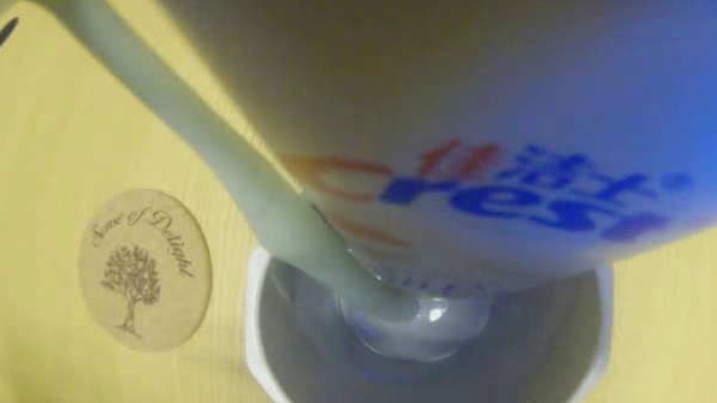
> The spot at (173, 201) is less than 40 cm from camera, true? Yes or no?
Yes.
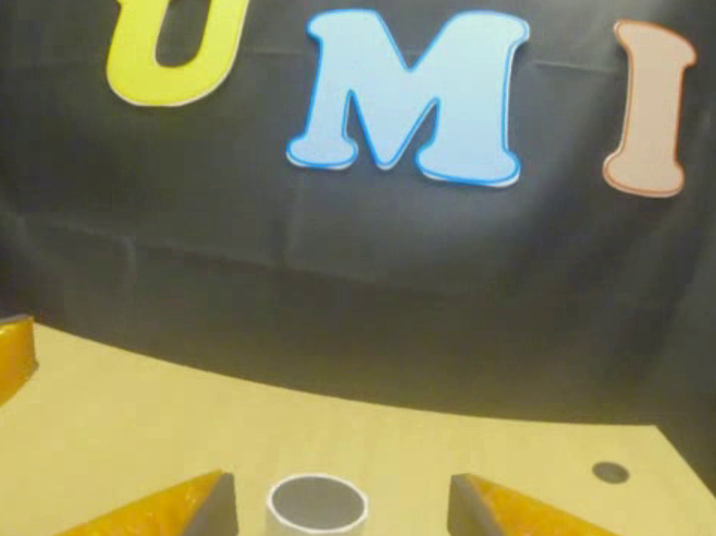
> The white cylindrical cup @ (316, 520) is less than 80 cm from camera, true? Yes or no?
Yes.
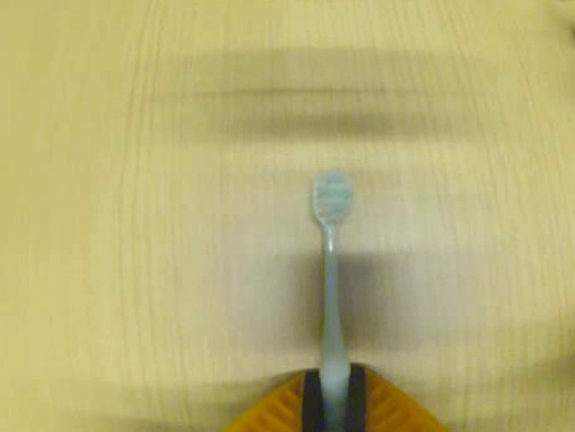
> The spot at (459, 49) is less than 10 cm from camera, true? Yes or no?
No.
